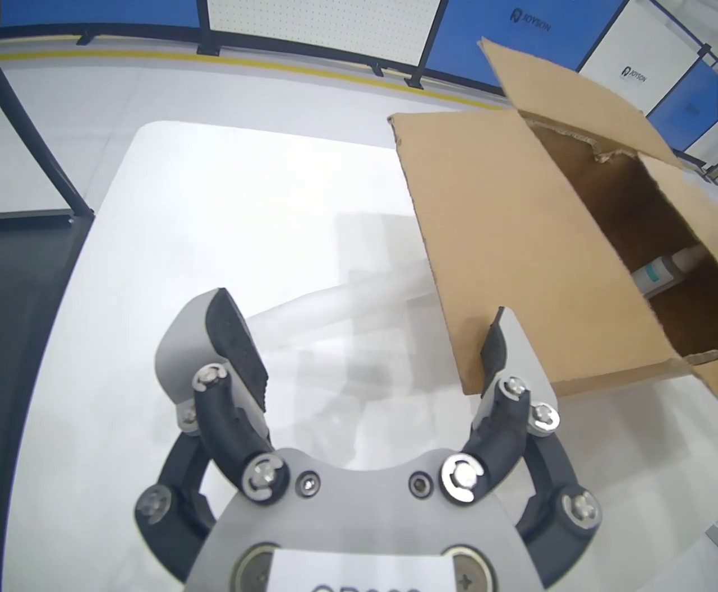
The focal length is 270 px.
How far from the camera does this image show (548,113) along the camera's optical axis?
0.246 metres

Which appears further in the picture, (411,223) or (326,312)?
(411,223)

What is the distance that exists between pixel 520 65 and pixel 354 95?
1.970 metres

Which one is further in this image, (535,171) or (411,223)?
(411,223)

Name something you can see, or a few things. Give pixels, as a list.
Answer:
- teal band (653, 272)

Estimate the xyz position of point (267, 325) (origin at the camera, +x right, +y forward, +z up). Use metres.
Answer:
(-0.091, 0.250, -0.028)

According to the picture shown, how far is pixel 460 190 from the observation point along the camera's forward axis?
178 mm

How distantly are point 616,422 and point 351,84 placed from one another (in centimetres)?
239.9

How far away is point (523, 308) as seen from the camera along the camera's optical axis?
0.136m

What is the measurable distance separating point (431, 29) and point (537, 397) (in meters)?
2.625

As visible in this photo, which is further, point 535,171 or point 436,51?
point 436,51

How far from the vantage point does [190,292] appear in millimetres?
249

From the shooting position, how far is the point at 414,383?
0.836 feet

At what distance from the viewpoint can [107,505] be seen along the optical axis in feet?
0.533

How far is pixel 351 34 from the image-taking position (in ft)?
5.931

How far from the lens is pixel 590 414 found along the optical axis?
0.277 meters

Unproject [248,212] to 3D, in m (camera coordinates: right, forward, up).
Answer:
(-0.138, 0.313, 0.100)

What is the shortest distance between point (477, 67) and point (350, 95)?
3.465 feet
